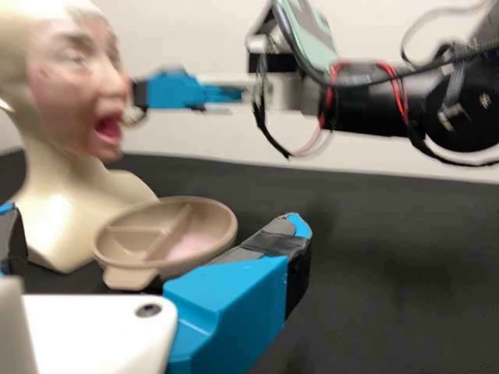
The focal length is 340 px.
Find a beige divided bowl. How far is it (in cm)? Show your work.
Pixel: (167, 237)
Edges: (99, 262), (233, 213)
Size in the image = √((233 - 99)² + (262 - 213)²) = 143 px
Physical size ≈ 19.3 cm
Depth = focal length · physical size / size in the image = 340 · 19.3 / 143 = 45.9 cm
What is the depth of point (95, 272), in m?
0.505
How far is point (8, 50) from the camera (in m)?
0.402
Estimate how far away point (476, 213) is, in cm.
57.7
